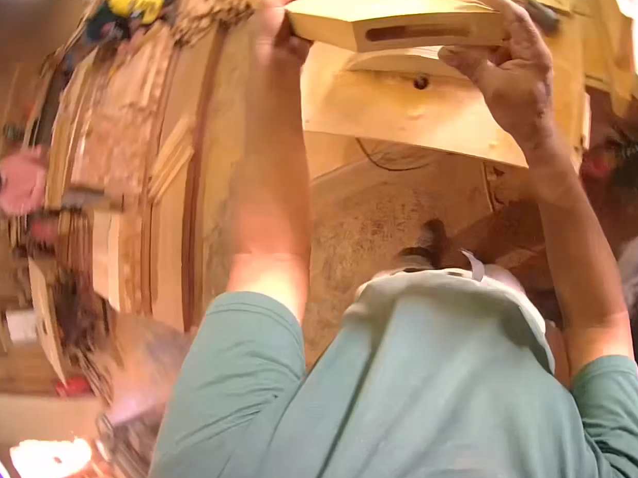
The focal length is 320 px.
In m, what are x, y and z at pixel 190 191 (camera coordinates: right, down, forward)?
(-0.821, -0.296, 1.897)

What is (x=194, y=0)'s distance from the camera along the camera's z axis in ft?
5.887

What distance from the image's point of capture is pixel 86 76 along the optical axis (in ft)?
6.590

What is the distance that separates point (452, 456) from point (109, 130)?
2.377 metres

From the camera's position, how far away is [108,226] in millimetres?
2008

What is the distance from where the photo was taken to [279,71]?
30.1 cm

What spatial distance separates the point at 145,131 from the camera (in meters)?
1.991

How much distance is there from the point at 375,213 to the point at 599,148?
0.993 m

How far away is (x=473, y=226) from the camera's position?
49.90 inches

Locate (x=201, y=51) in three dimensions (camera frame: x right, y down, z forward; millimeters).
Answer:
(-896, -1349, 1907)

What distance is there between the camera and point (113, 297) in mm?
1959

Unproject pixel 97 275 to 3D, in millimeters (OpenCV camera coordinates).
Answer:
(-1849, 302, 2154)

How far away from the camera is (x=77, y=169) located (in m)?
1.669

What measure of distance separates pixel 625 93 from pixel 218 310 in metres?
0.783

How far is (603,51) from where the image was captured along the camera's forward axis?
354 mm

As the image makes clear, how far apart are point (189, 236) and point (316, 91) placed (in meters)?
1.450
